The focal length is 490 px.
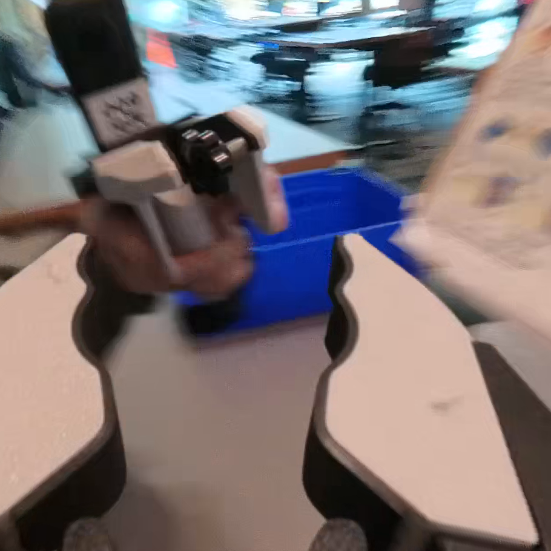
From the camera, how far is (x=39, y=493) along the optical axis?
0.201 feet

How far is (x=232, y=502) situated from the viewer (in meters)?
0.363

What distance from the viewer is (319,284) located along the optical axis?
54.4cm

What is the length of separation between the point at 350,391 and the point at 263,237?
61.4 cm

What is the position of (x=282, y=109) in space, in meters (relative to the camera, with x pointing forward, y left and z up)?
(4.473, -0.025, 1.528)

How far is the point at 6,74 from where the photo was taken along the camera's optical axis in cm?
297.8

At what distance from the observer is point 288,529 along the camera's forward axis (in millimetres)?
345

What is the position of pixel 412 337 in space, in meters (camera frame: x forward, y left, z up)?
(0.095, -0.024, -0.011)

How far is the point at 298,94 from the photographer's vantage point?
4.314 meters

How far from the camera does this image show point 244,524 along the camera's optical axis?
0.347 meters

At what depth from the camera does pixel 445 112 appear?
442.4cm

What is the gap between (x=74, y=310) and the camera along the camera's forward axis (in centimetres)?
9.2

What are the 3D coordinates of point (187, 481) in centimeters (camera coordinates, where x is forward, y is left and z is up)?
(37.9, 7.2, -16.1)
